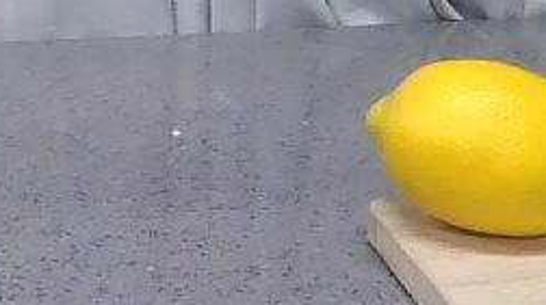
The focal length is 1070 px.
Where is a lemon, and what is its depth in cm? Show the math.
Location: (486, 141)
Edges: (494, 61), (494, 232)
Size in the image = 232 - 61 = 171 px
Physical size ≈ 6.3 cm
Depth = focal length * physical size / size in the image = 1070 * 6.3 / 171 = 39.4 cm
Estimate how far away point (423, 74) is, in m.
0.40
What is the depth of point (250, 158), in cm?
54.4
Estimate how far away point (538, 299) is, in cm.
36.7
